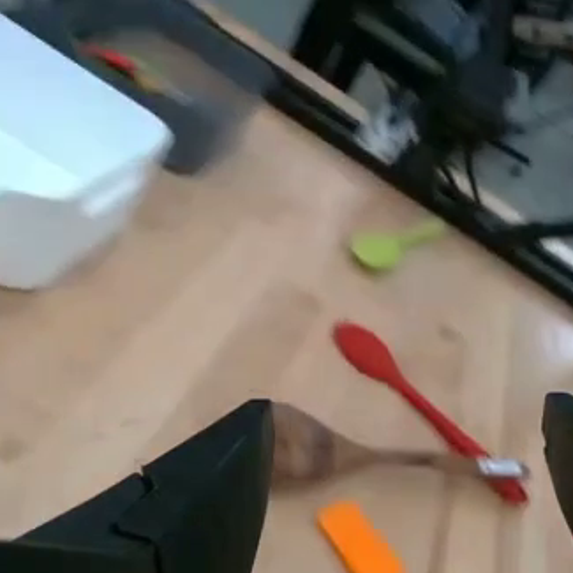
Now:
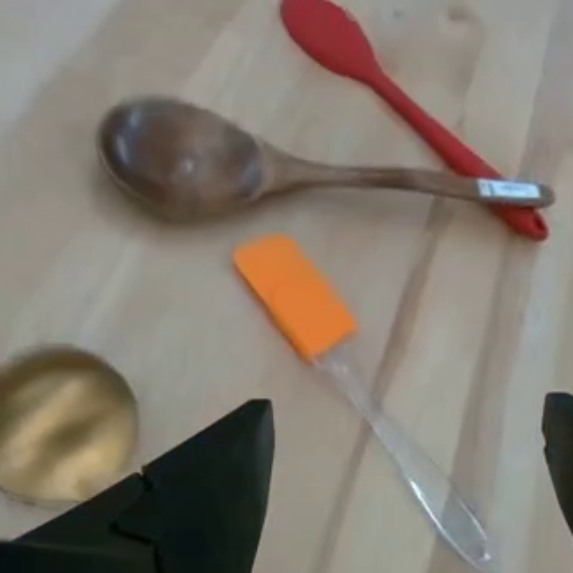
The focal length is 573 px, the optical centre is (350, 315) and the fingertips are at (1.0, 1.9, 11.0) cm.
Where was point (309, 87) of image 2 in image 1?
[355, 387]
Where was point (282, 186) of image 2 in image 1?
[347, 464]
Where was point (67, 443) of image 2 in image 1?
out of view
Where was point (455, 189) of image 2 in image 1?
[463, 467]
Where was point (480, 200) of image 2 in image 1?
[480, 475]
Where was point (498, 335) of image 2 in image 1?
out of view
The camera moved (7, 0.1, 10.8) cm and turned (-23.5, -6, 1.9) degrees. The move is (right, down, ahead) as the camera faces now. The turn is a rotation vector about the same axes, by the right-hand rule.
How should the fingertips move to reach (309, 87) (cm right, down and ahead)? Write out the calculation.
Match in image 1: (355, 387)
Lens distortion: small
With the camera's turn undone = (355, 387) rotated by (23.5, 6, -1.9) degrees = (416, 145)
Shift in x = 416 − 309 = 107 px
Pixels from centre = 416 − 350 = 66 px
Depth = (focal length × move right − pixels from centre × move ahead) ÷ shift = (573 × 7 − 66 × 10.8) ÷ 107 = (4011 − 712.8) ÷ 107 = 3298.2 ÷ 107 = 30.8 cm
Right of the camera = (x − centre x) × depth ÷ focal length = (309 − 350) × 30.8 ÷ 573 = -2.2 cm
Down from the camera = (y − centre y) × depth ÷ focal length = (87 − 315) × 30.8 ÷ 573 = -12.3 cm
Offset = (right, down, depth) − fingertips = (-2.2, -12.3, 30.8) − (1.0, 1.9, 11.0) = (-3.2, -14.2, 19.8) cm
Between the fingers? no
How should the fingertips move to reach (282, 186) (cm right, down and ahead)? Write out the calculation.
Match in image 1: (347, 464)
Lens distortion: small
With the camera's turn undone = (347, 464) rotated by (23.5, 6, -1.9) degrees = (408, 224)
Shift in x = 408 − 282 = 126 px
Pixels from centre = 408 − 350 = 58 px
Depth = (focal length × move right − pixels from centre × move ahead) ÷ shift = (573 × 7 − 58 × 10.8) ÷ 126 = (4011 − 626.4) ÷ 126 = 3384.6 ÷ 126 = 26.9 cm
Right of the camera = (x − centre x) × depth ÷ focal length = (282 − 350) × 26.9 ÷ 573 = -3.2 cm
Down from the camera = (y − centre y) × depth ÷ focal length = (186 − 315) × 26.9 ÷ 573 = -6.1 cm
Offset = (right, down, depth) − fingertips = (-3.2, -6.1, 26.9) − (1.0, 1.9, 11.0) = (-4.2, -8.0, 15.9) cm
Between the fingers? no
